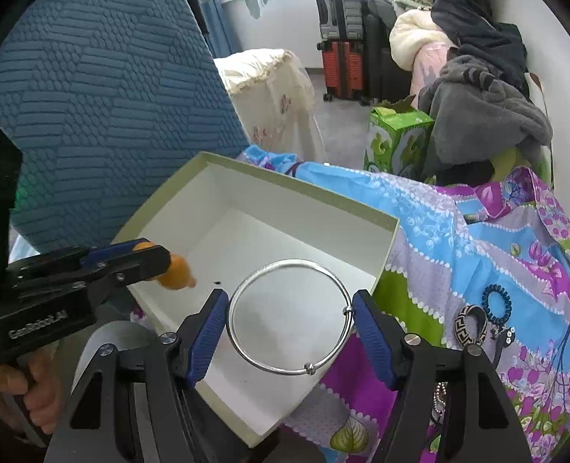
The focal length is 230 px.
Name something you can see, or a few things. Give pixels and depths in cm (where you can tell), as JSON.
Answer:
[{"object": "open box", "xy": [252, 193], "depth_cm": 26.3}, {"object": "silver bangle", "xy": [252, 361]}, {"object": "patterned cloth", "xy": [458, 246], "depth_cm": 23.0}]

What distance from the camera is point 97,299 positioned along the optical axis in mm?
76

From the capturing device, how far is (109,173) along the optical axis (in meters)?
0.197

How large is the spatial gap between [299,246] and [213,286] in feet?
0.390

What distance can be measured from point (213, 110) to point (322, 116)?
3.657 ft

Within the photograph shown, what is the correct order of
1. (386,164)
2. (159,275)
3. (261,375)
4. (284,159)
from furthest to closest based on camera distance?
(386,164), (284,159), (261,375), (159,275)

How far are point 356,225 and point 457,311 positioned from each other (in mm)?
161

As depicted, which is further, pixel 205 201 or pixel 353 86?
pixel 353 86

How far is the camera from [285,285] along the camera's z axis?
0.837 ft

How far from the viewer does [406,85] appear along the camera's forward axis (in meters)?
0.915

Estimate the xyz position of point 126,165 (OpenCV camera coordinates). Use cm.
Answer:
(-18.6, -7.8, 21.5)

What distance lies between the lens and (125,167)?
215mm

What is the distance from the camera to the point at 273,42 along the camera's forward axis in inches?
61.97

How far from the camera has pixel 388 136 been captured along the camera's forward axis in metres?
0.537

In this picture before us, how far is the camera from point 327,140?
1.097m

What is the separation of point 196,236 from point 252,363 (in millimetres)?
236

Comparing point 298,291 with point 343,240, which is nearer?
point 343,240

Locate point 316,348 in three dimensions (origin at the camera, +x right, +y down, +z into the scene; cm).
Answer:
(3.1, 11.7, 20.6)
